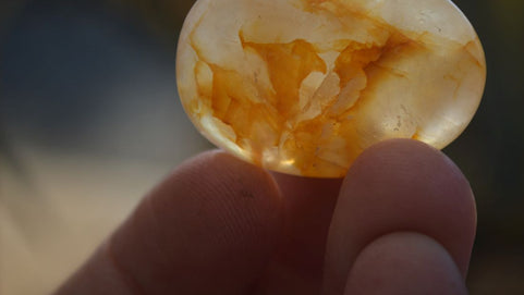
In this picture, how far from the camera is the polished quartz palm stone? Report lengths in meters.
0.107
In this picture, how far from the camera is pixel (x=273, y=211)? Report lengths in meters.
0.115
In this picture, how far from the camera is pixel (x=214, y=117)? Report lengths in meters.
0.111
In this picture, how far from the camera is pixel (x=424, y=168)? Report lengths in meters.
0.101
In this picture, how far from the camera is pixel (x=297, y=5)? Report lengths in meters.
0.106
